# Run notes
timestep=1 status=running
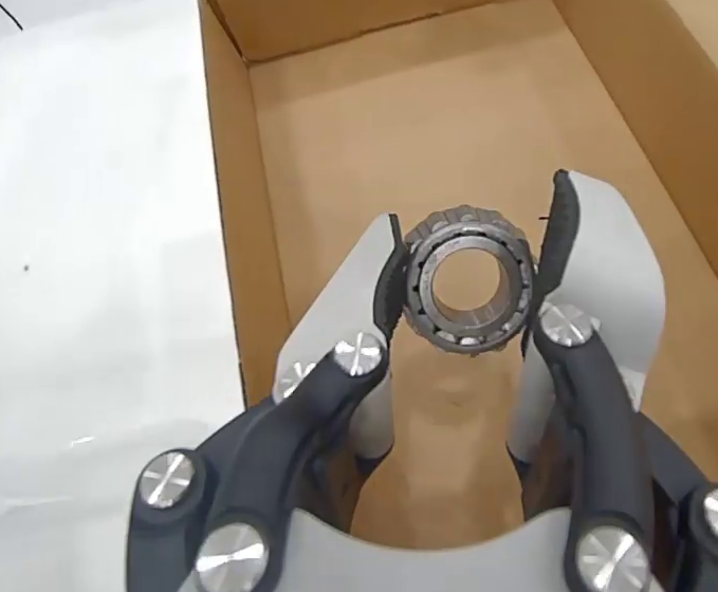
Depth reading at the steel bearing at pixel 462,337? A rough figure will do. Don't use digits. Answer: Five inches
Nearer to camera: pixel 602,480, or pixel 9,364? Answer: Pixel 602,480
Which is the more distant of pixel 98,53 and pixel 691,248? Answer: Pixel 98,53
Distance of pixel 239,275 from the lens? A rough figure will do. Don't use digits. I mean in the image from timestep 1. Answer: Eight inches
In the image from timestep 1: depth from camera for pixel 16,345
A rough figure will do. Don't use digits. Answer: Eleven inches
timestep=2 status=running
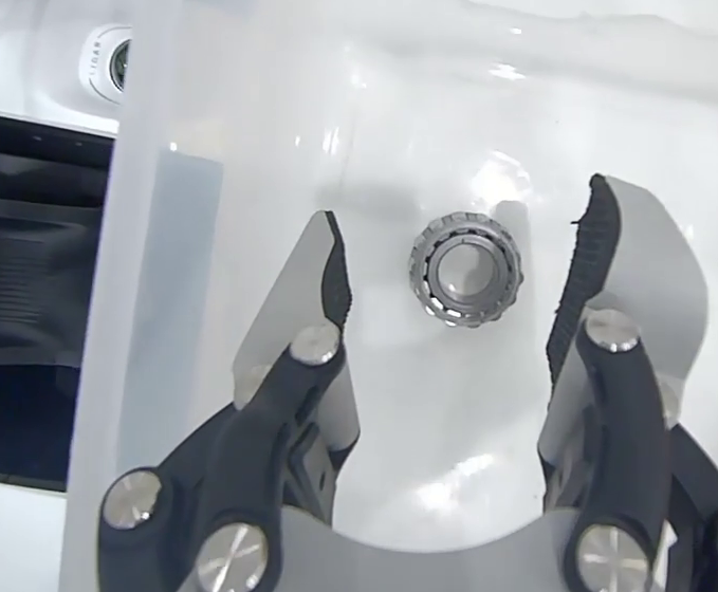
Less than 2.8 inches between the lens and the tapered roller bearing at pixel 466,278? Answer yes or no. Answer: No
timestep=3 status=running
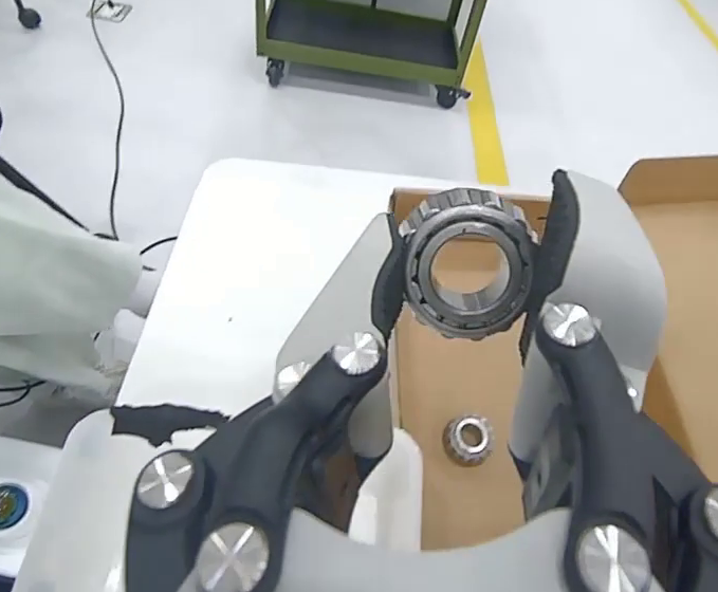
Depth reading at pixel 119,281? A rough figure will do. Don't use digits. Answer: Twenty-nine inches
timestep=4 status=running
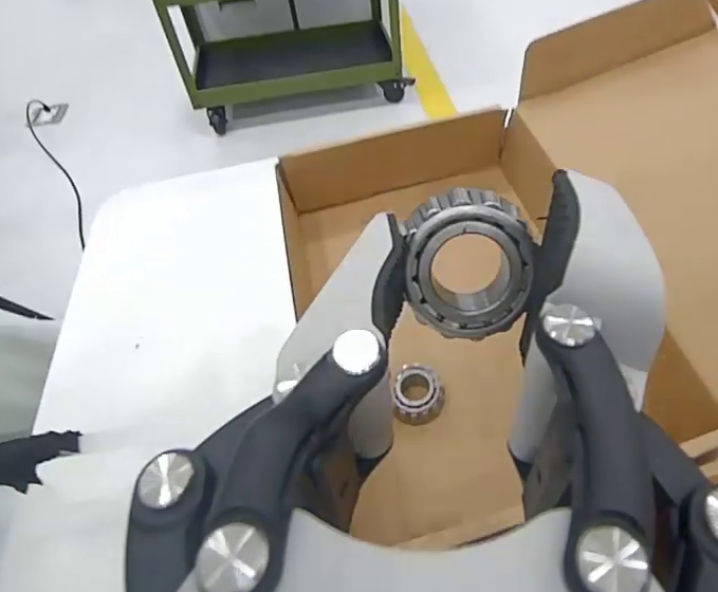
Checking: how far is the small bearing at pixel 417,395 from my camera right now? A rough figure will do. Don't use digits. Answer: Fourteen inches
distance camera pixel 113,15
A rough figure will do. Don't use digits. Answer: Eighty-six inches
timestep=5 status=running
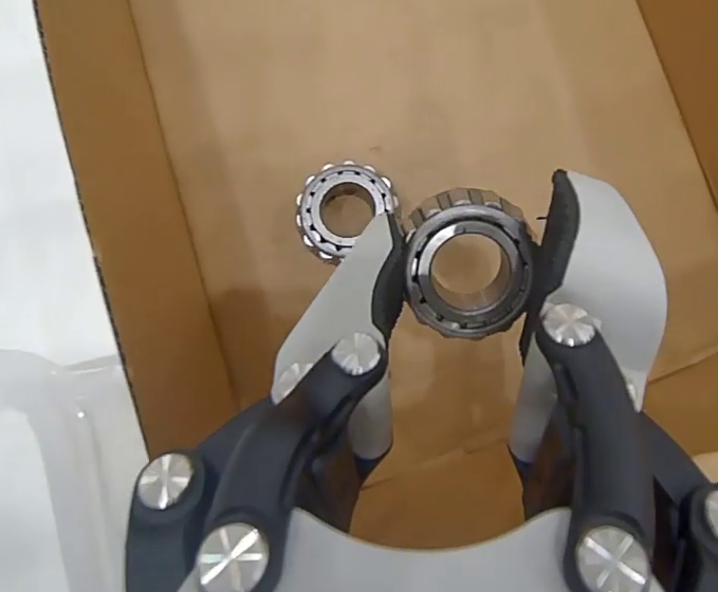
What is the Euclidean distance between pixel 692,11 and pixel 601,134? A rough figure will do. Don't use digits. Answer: Two inches
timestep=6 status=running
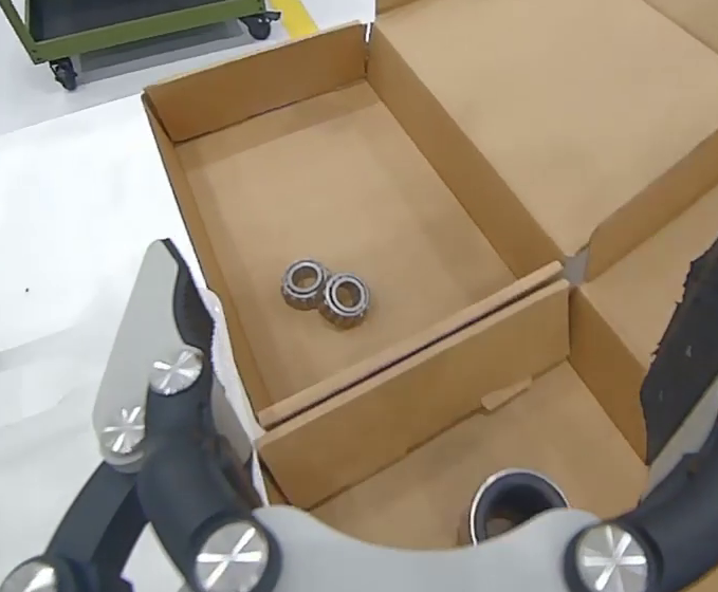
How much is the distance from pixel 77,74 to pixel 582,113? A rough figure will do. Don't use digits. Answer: Sixty-one inches
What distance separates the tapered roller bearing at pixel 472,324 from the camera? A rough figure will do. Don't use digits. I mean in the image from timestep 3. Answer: Five inches
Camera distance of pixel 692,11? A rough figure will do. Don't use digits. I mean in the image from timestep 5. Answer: Six inches
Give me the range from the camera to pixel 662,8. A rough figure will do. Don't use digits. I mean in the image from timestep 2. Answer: Six inches
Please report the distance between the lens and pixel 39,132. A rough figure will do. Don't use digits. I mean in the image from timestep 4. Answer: Sixty-seven inches
